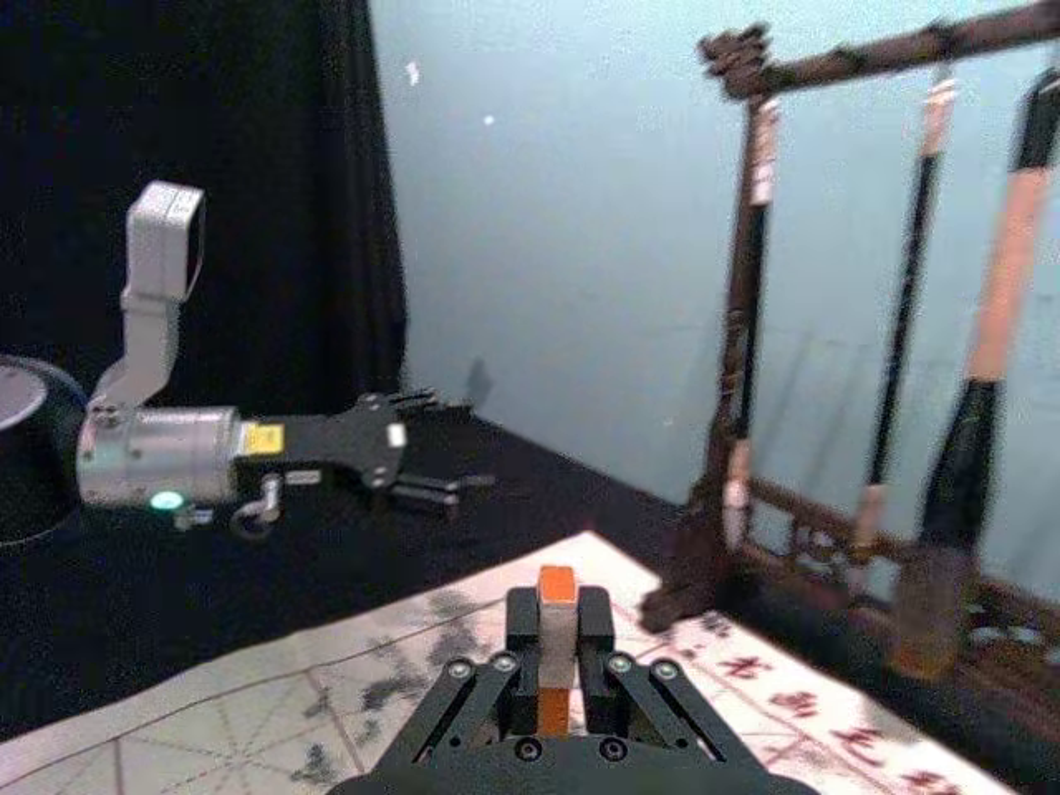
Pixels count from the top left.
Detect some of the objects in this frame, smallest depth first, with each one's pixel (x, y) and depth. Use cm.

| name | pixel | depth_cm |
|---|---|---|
| calligraphy brush | [938, 105] | 27.2 |
| calligraphy brush | [936, 578] | 28.2 |
| black curtain | [269, 108] | 87.4 |

